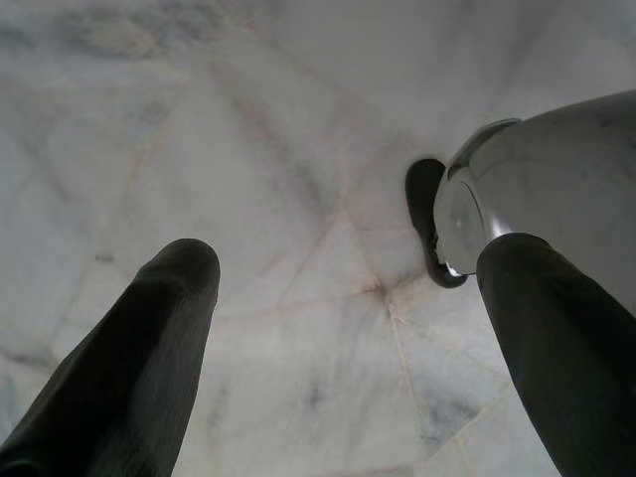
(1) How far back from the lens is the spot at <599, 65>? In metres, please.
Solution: That's 0.539 m.
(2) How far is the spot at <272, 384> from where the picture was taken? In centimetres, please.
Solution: Looks like 64.0 cm.
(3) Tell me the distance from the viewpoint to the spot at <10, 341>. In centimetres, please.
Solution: The spot at <10, 341> sits about 67.2 cm away.
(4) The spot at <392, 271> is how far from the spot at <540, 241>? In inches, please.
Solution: ~20.2 in
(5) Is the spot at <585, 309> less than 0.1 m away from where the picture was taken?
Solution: Yes.
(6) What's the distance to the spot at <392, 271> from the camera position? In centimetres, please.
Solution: About 59.9 cm from the camera.
